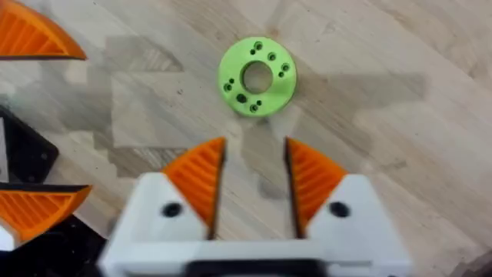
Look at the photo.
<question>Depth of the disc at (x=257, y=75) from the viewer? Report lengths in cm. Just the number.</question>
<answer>33.2</answer>
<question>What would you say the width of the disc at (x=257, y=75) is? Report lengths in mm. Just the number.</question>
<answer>87</answer>
